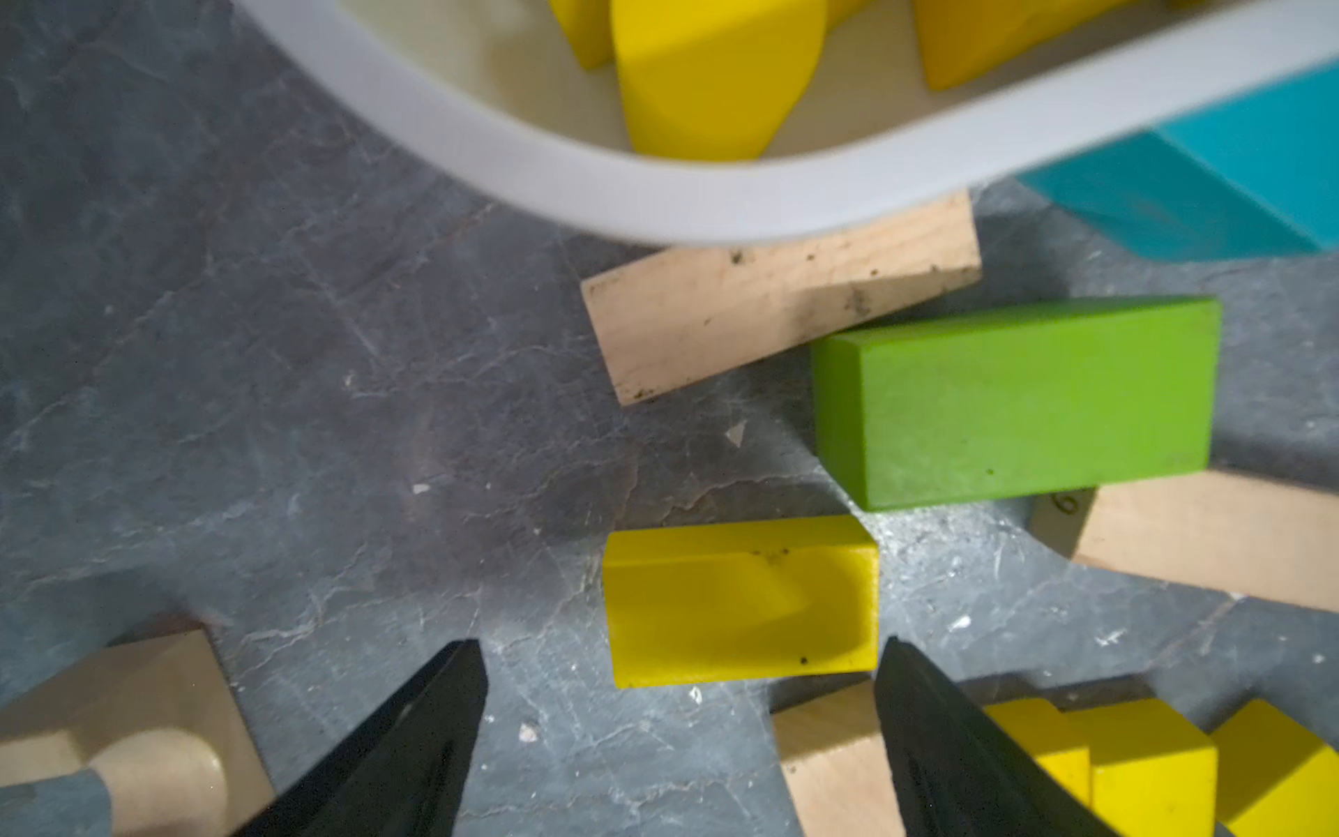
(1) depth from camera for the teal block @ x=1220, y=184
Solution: The teal block @ x=1220, y=184 sits 0.074 meters from the camera.
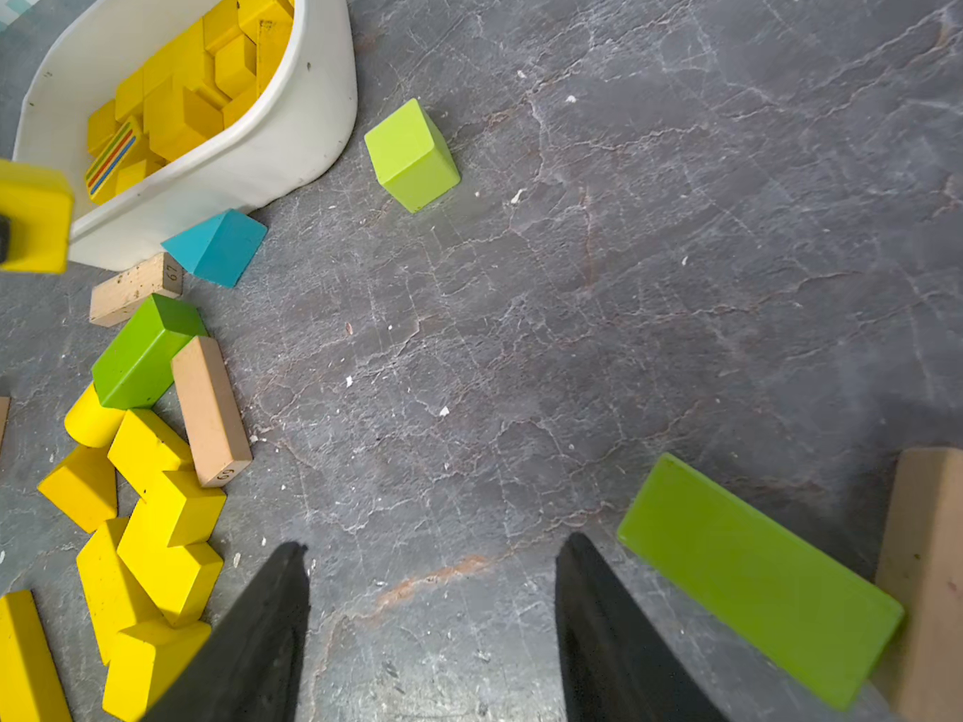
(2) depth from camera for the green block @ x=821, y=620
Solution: The green block @ x=821, y=620 sits 0.118 meters from the camera.
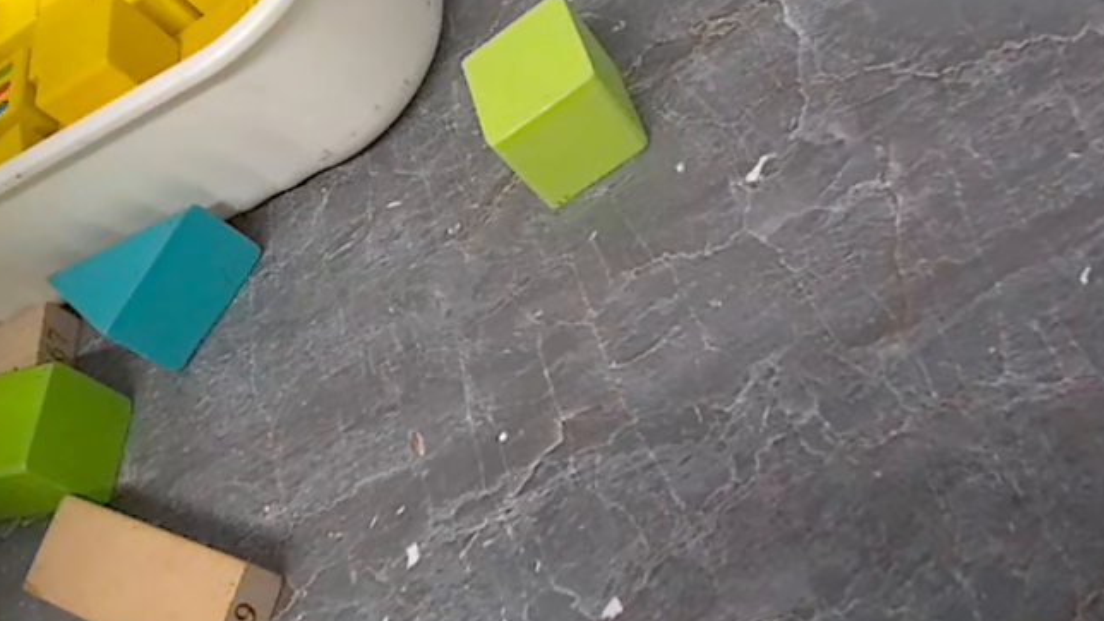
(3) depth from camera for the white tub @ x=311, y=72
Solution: The white tub @ x=311, y=72 sits 0.298 meters from the camera.
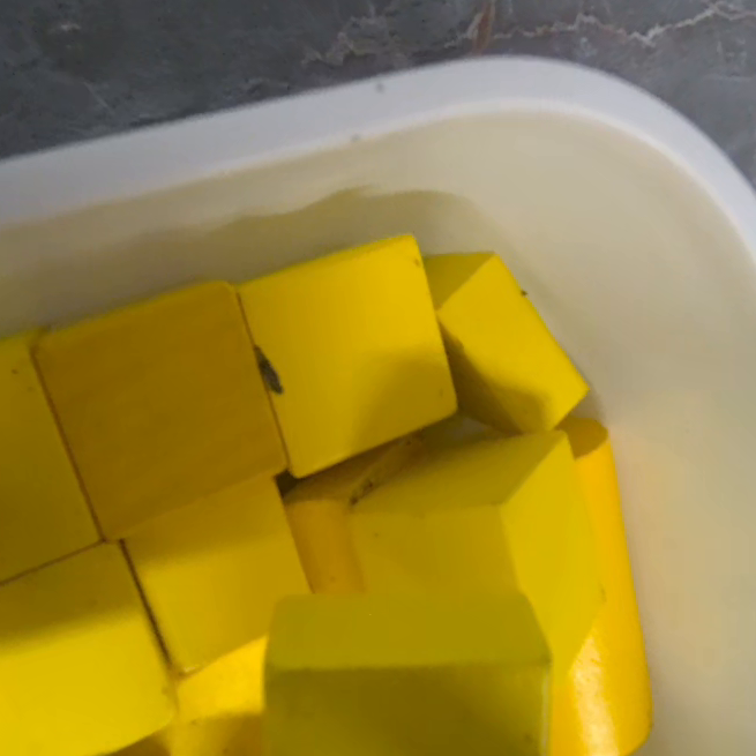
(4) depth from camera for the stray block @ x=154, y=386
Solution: The stray block @ x=154, y=386 sits 0.114 meters from the camera.
